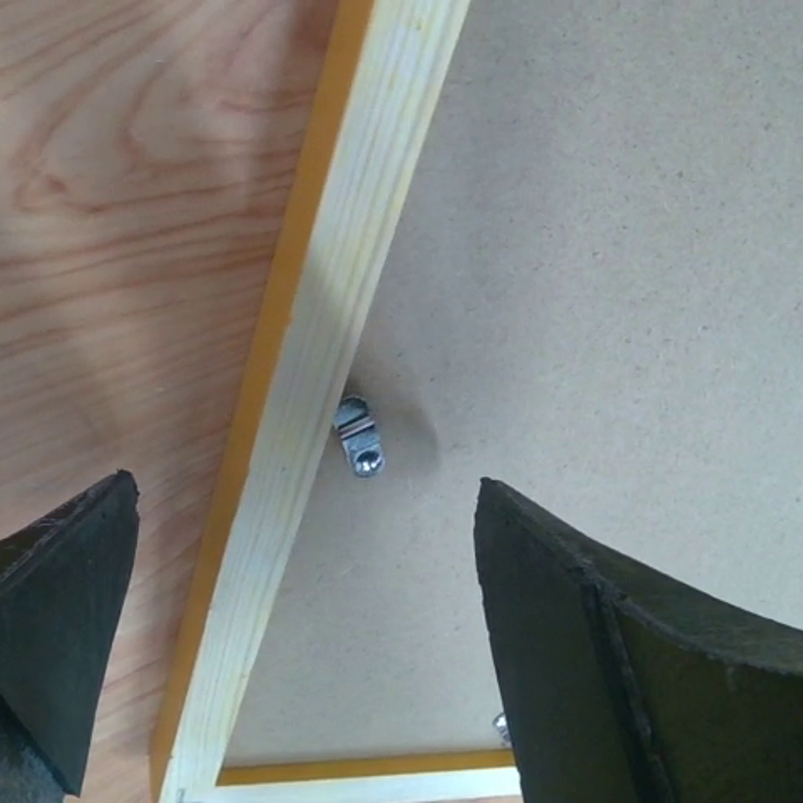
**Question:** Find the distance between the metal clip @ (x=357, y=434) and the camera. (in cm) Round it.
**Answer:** approximately 15 cm

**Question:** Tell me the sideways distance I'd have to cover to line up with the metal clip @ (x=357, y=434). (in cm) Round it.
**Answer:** right 1 cm

